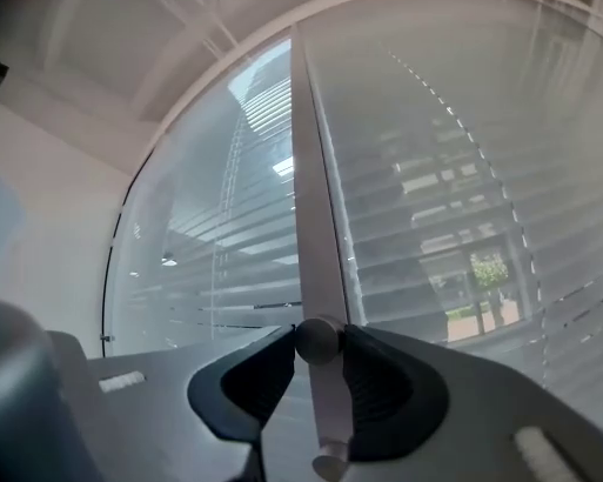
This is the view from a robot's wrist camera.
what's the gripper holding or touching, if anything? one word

knob

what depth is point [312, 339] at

10.1 cm

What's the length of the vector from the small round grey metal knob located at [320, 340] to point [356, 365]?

2.6 cm

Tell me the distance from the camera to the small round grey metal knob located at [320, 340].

10.0 cm

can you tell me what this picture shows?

a wide-angle view from a gripper with black fingertips at a round metal knob on a vertical bar, in front of glass with slatted blinds behind it.

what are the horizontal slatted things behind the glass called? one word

blinds

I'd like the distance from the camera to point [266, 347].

7.7 cm

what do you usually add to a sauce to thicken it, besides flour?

cornstarch

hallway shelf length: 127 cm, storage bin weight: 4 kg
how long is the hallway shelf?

127 cm

